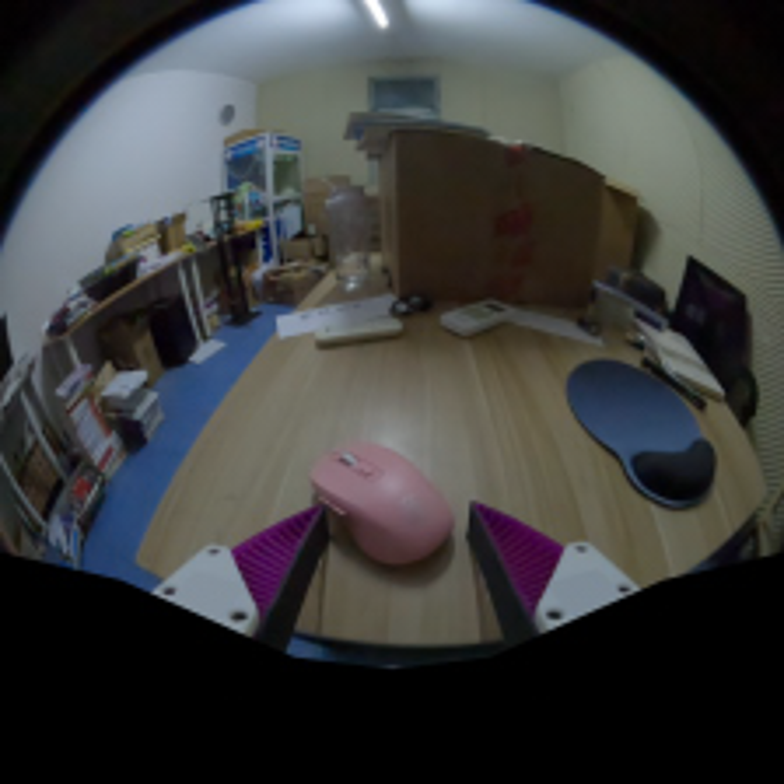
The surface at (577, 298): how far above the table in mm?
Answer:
20 millimetres
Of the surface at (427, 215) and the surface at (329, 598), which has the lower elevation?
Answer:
the surface at (329, 598)
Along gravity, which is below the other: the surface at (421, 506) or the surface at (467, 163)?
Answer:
the surface at (421, 506)
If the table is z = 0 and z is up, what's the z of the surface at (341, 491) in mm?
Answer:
38 millimetres
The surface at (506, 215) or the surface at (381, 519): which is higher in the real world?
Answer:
the surface at (506, 215)
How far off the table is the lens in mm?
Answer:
191 millimetres
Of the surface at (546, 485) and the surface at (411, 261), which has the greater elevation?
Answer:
the surface at (411, 261)
